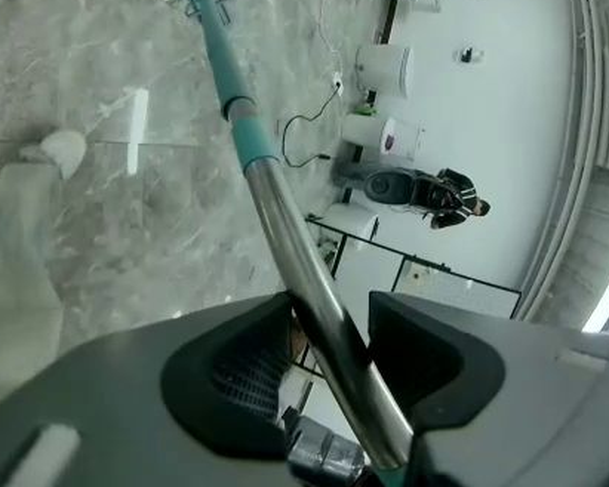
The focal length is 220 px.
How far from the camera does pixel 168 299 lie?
858mm

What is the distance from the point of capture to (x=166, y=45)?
16.19 inches

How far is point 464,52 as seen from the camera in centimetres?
152.0

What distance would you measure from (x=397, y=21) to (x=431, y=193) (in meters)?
2.28

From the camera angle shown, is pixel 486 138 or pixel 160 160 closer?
pixel 160 160

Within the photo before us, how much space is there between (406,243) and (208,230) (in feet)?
7.78

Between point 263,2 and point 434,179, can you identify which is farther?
point 434,179

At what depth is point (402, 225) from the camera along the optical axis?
2566 mm

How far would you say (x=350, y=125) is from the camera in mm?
1819

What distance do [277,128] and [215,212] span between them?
1.714ft

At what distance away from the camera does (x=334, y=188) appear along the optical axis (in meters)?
2.25

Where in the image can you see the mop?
[248,132]

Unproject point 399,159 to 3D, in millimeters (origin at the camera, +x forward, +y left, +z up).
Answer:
(2164, -1034, 895)

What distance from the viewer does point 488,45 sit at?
137.3 centimetres

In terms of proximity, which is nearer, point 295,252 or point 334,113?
point 295,252

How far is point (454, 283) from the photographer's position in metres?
1.32

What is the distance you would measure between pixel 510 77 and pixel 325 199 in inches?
101.90

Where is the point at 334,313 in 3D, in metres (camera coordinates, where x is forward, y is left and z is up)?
(0.098, -0.012, -0.030)
